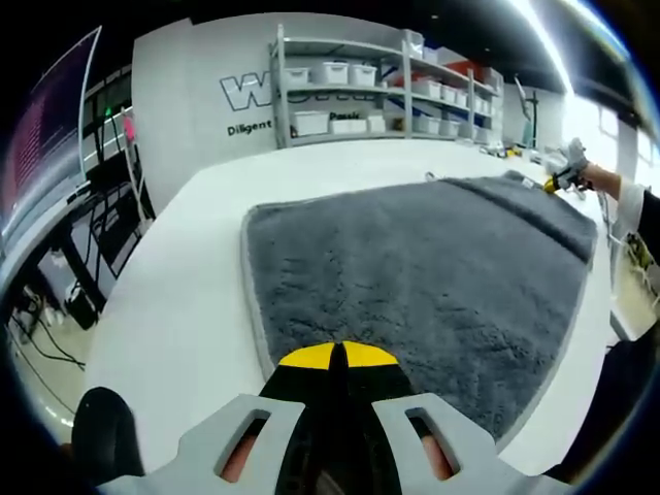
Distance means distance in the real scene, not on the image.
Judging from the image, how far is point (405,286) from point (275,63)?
2779 mm

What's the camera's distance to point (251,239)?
229 mm

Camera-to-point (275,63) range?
1784 mm

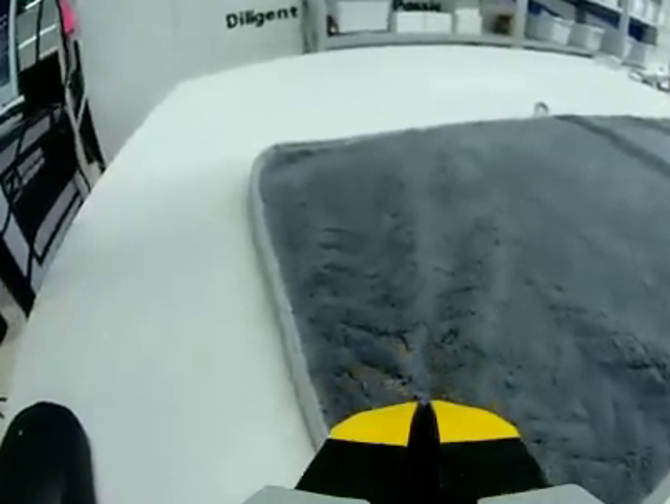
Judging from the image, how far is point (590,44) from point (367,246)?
3712 mm

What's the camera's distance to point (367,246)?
199 mm

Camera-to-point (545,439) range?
98 mm

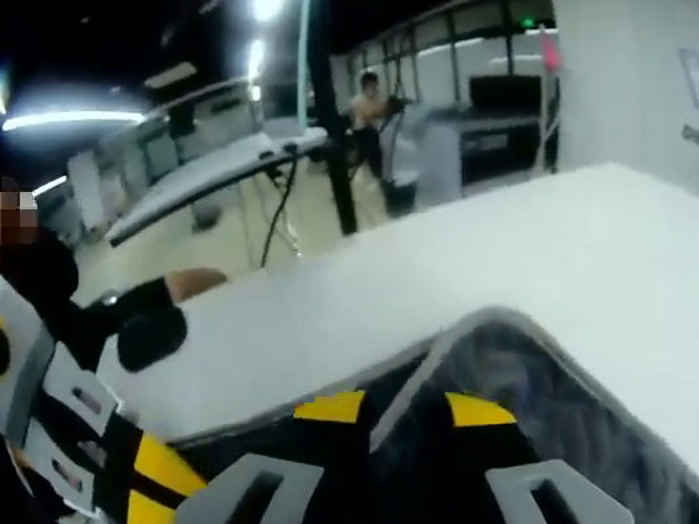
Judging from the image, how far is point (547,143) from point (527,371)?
2577 mm

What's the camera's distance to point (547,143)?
1848 mm

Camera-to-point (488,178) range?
1850 mm

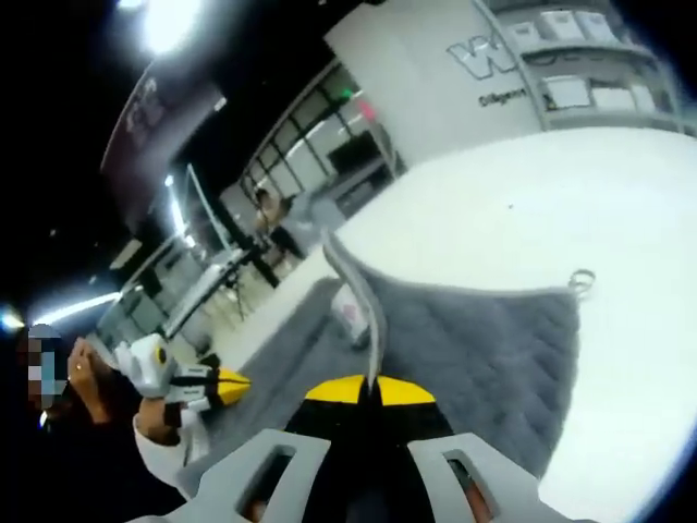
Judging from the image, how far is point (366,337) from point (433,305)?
77 mm

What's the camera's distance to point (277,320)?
393 mm

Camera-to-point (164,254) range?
3143 mm

